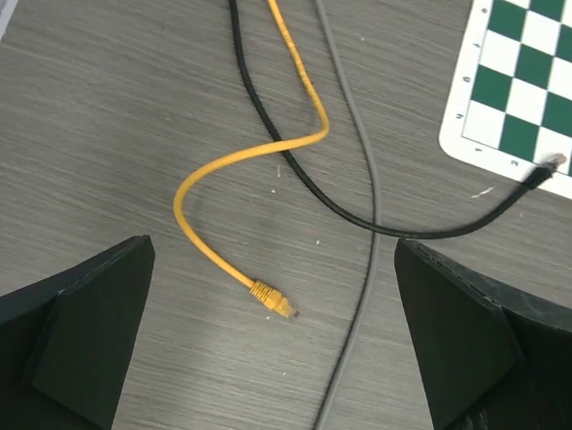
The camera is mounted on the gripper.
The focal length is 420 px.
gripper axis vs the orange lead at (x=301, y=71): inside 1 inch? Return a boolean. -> False
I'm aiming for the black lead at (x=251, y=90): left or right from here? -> left
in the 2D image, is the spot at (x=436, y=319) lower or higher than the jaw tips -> Lower
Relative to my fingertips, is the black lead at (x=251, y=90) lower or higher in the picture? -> Higher
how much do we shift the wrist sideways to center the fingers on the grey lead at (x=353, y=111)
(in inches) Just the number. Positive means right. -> +2.6
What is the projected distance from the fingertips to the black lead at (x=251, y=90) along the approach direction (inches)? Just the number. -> 8.2
